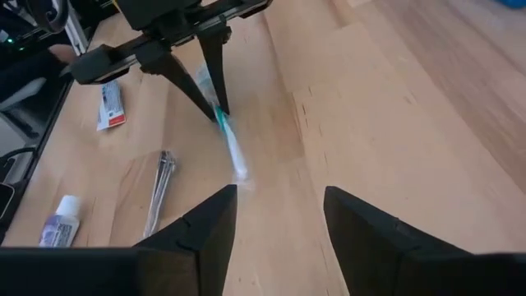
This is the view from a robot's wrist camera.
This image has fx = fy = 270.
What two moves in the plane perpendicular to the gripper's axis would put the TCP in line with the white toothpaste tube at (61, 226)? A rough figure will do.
It's 19 cm to the left and 9 cm down in the gripper's frame.
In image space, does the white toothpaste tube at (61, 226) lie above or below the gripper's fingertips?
The white toothpaste tube at (61, 226) appears below the gripper's fingertips in the shot.
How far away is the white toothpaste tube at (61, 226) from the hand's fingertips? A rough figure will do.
I estimate 24 cm.
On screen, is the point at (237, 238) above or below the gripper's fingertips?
The point at (237, 238) appears below the gripper's fingertips in the image.
